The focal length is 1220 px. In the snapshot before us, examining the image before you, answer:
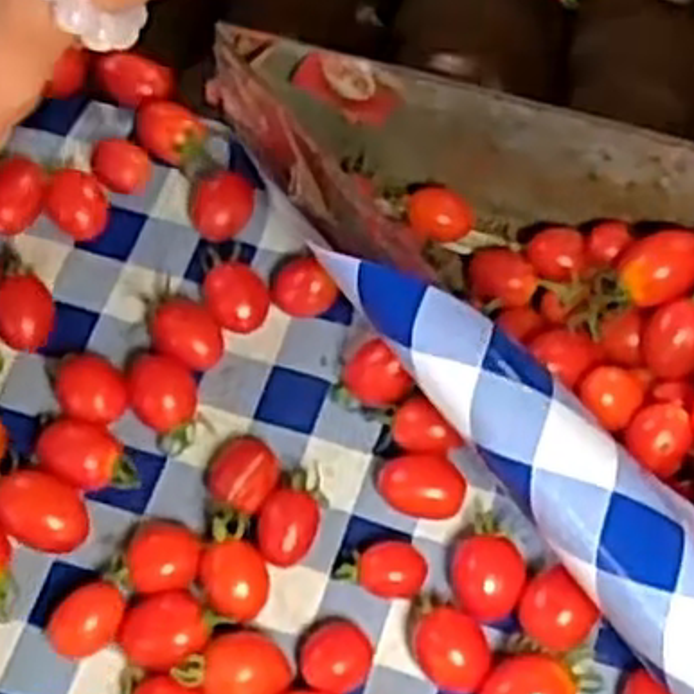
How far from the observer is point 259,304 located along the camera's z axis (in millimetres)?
487

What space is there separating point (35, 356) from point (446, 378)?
0.614 feet

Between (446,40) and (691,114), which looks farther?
(446,40)

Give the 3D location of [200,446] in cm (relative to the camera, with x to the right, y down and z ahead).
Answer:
(-5.6, 3.8, 47.4)

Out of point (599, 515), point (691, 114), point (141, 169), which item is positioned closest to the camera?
point (599, 515)

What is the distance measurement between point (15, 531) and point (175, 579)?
0.198ft

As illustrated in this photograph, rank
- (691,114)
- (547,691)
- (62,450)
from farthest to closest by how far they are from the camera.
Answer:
(691,114) → (62,450) → (547,691)

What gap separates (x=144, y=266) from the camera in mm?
509

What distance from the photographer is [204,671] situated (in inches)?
16.46

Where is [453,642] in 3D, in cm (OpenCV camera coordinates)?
(3.7, 10.2, 42.5)

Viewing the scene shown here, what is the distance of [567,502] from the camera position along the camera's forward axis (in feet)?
1.195

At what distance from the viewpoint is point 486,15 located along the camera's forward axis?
64.0 cm

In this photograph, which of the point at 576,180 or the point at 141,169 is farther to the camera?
the point at 141,169

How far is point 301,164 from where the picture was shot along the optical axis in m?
0.431

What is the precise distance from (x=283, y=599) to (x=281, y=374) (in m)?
0.092

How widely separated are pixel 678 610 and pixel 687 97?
1.015 ft

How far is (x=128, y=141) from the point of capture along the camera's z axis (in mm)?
528

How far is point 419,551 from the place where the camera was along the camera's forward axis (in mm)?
454

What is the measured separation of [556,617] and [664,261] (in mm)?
136

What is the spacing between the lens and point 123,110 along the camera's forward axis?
1.796ft

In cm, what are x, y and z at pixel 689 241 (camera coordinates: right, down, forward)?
(12.8, -3.9, 44.9)

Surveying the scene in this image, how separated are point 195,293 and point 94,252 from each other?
47 mm

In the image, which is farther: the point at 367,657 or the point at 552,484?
the point at 367,657
